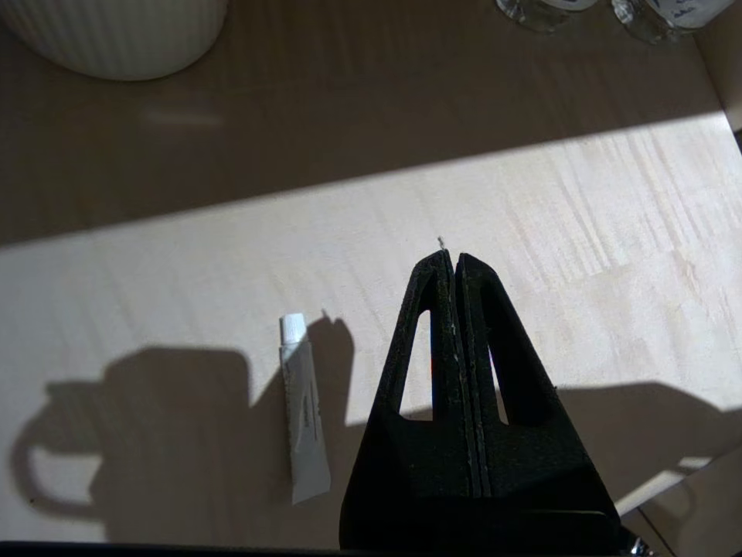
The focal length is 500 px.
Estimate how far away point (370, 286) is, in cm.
23.0
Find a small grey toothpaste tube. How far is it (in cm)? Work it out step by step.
Location: (310, 465)
Opposite edges: (296, 313), (312, 496)
Size in the image = √((312 − 296)² + (496 − 313)²) = 184 px
True size ≈ 7.4 cm
Depth = focal length × true size / size in the image = 500 × 7.4 / 184 = 20.1 cm
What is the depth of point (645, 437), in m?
0.266
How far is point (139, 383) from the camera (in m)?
0.192
